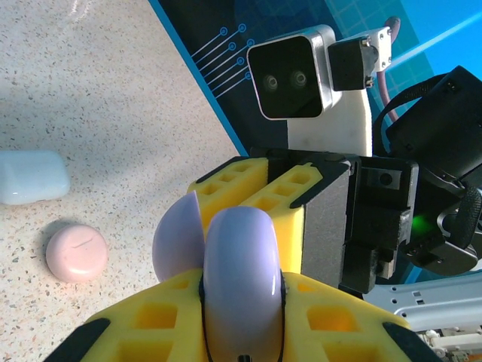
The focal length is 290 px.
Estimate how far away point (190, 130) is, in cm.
52.1
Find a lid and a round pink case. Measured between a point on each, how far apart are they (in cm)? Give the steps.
Lid: at (177, 237), depth ≈ 9.4 cm
Round pink case: at (75, 251), depth ≈ 23.6 cm
Difference across the image ≈ 12.0 cm
Depth difference = 23.6 - 9.4 = 14.2 cm
Distance = √(difference across the image² + depth difference²) = √(12.0² + 14.2²) = 18.6 cm
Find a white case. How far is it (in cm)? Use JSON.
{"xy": [30, 177], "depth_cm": 23.2}
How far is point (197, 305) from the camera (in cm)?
6.8
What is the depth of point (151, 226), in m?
0.347
